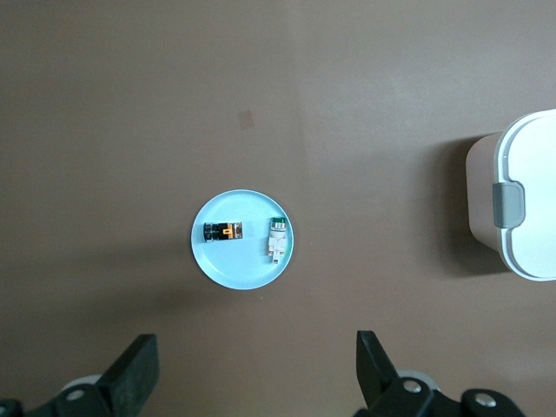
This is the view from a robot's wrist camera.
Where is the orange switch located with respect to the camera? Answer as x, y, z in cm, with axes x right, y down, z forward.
(-10.2, 3.4, 59.9)
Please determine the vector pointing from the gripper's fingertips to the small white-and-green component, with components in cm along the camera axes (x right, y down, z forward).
(0.6, -1.8, 42.8)
